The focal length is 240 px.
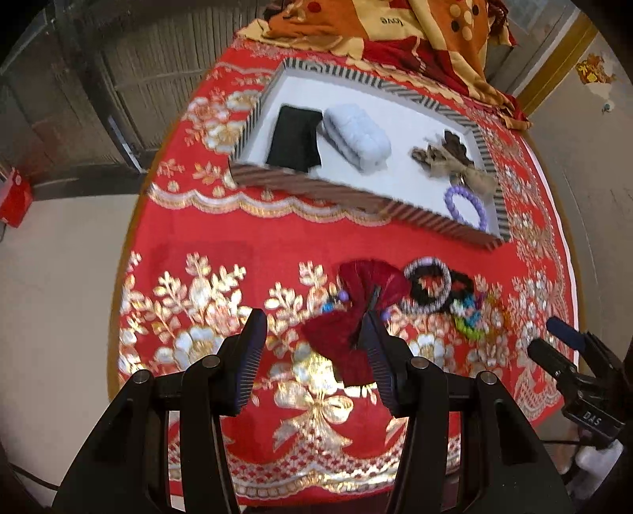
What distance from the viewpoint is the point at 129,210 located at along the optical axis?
1.004 m

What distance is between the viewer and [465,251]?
0.254 m

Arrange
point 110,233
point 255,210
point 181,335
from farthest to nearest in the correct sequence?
point 110,233
point 255,210
point 181,335

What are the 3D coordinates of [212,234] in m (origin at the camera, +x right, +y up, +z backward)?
(-0.094, 0.022, -0.212)

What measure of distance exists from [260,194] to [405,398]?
21.5 cm

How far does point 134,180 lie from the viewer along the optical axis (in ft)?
3.448

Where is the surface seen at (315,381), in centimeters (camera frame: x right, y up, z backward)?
(0.2, -10.4, -18.8)

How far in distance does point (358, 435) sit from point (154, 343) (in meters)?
0.200

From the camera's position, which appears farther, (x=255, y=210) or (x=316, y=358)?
(x=255, y=210)

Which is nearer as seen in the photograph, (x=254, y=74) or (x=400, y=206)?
(x=400, y=206)

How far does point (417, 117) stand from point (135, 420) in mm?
440

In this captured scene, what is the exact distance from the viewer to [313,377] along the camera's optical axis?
7.44 inches

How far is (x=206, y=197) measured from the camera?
221mm

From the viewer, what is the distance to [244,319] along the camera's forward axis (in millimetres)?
195

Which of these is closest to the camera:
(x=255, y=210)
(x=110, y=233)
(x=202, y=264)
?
(x=202, y=264)

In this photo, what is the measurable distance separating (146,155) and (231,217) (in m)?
1.232

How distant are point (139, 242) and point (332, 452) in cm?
26.3

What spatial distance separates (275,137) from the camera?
218mm

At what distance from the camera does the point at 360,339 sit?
175mm

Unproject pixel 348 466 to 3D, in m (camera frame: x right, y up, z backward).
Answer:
(0.033, -0.194, -0.165)

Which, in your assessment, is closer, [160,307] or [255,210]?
[160,307]

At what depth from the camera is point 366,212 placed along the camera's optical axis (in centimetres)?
24.4

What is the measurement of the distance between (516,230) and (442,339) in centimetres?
24.1
